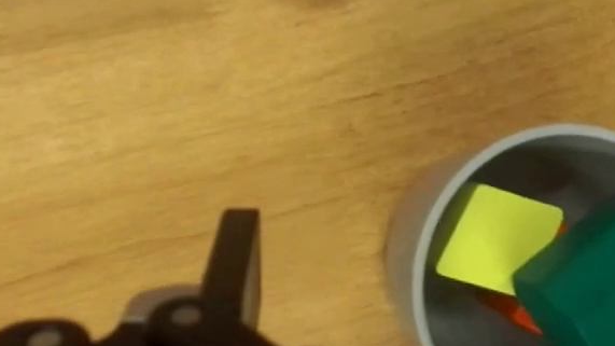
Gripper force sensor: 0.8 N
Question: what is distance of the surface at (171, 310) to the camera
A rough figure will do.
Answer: 12 centimetres

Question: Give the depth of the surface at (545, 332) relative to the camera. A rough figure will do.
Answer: 23 centimetres

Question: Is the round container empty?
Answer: No, it has objects inside.

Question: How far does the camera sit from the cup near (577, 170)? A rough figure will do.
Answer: 24 centimetres

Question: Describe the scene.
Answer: A grey round container sits on a wooden surface at the right, holding yellow, dark green and orange-red objects. Part of a dark gripper is visible at the lower left.

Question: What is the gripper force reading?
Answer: The gripper force reading is 0.8 N.

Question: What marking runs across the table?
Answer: The table has a wood grain of darker streaks.

